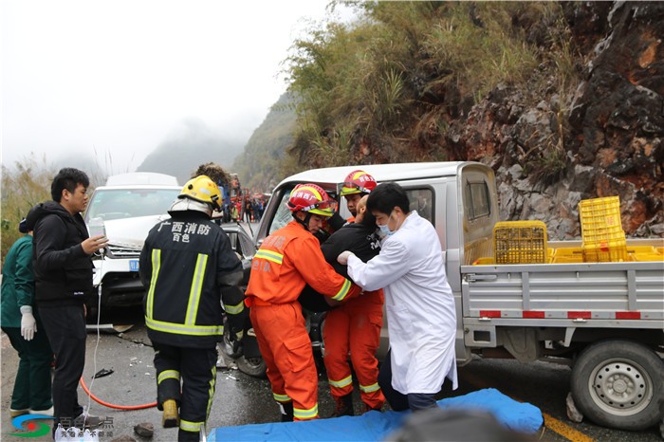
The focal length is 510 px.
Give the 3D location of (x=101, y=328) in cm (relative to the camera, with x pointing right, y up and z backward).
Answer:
(-321, -149, -709)

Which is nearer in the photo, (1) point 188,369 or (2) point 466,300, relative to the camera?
(1) point 188,369

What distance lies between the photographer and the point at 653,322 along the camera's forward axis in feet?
11.6

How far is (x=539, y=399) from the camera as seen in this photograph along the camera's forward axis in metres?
4.52

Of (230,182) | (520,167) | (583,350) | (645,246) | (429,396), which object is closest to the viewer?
(429,396)

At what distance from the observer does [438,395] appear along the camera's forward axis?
462 centimetres

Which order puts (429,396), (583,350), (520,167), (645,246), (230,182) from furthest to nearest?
(230,182) > (520,167) > (645,246) > (583,350) > (429,396)

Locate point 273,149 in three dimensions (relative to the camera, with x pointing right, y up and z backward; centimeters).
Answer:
(-829, 1018, -7262)

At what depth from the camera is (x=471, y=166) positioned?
188 inches

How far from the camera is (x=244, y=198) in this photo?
18703mm

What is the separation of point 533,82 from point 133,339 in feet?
27.3

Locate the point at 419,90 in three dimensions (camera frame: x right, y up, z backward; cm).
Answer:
(217, 323, -1264)

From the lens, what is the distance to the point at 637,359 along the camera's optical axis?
3.65 m

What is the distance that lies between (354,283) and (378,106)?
1000 cm

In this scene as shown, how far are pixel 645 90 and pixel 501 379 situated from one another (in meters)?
5.03

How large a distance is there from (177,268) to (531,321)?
2599mm

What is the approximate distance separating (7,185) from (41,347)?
10935 millimetres

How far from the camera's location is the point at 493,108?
10.0m

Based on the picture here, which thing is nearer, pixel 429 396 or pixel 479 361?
pixel 429 396

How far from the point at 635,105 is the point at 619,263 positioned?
494 centimetres

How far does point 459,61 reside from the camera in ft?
38.7

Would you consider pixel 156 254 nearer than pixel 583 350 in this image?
Yes

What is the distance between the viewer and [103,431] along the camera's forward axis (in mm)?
4137
